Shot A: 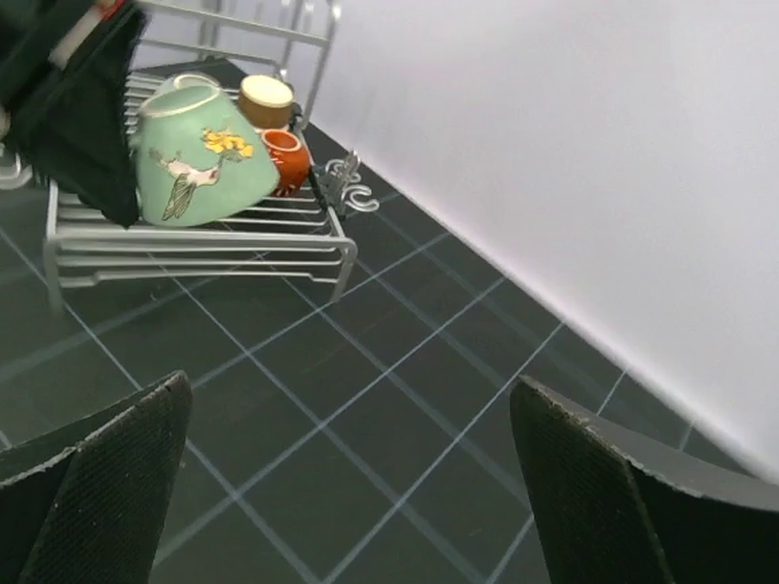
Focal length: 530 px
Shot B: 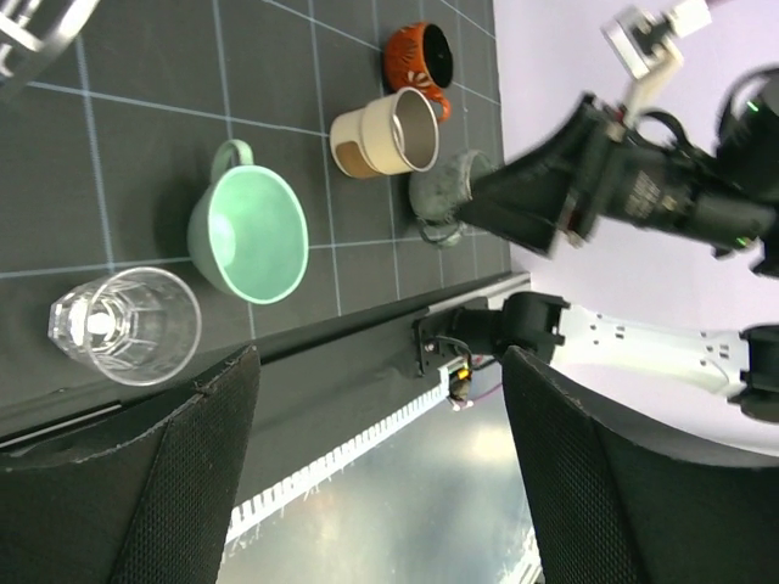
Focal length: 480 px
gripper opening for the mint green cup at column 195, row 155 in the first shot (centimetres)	7.6
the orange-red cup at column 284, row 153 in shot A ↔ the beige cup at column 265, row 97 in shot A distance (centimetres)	8.8
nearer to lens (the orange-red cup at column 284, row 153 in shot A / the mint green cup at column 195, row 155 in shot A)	mint green cup
